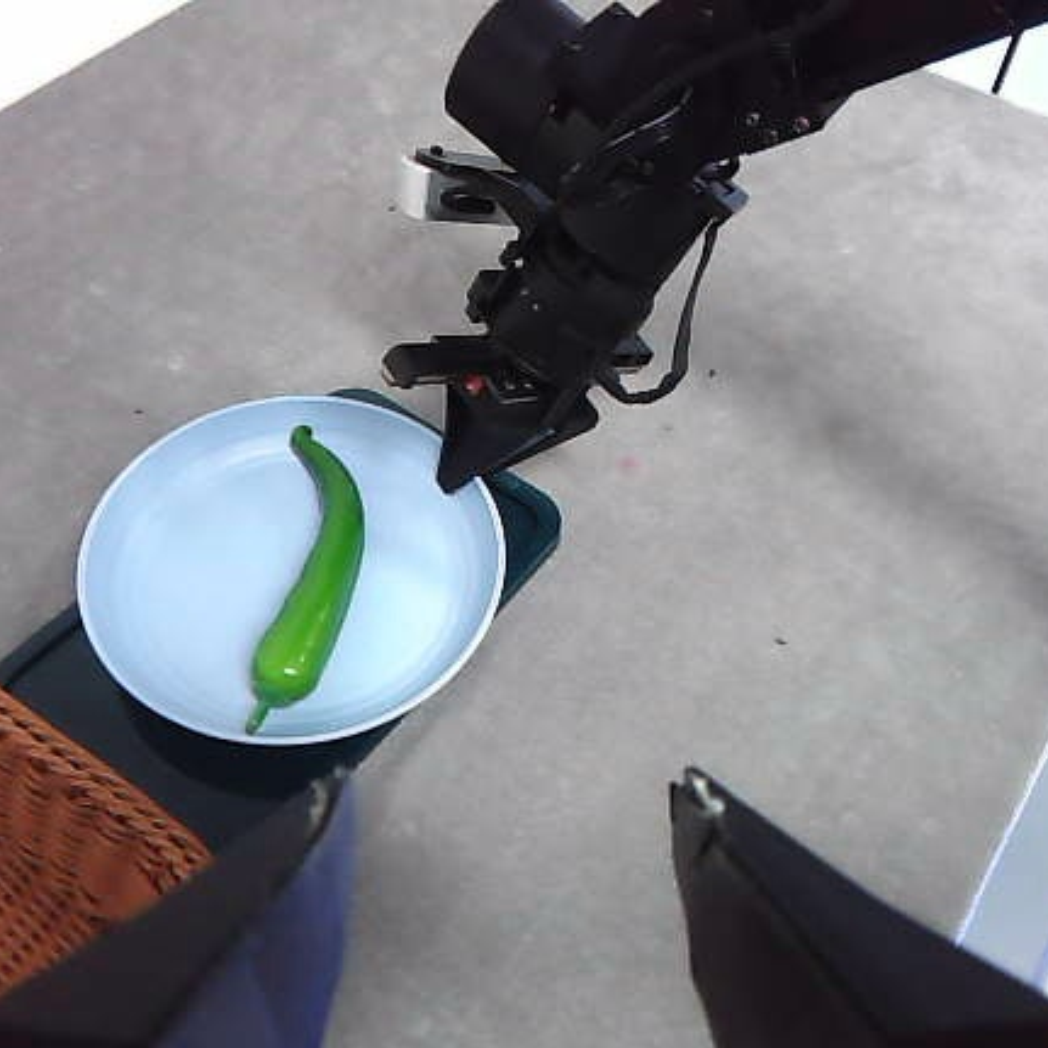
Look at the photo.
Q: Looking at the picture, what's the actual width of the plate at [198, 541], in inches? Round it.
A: 8 in.
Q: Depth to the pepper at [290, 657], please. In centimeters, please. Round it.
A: 50 cm.
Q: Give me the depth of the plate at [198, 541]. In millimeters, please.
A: 565 mm.
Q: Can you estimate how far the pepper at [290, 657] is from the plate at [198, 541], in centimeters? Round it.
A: 10 cm.
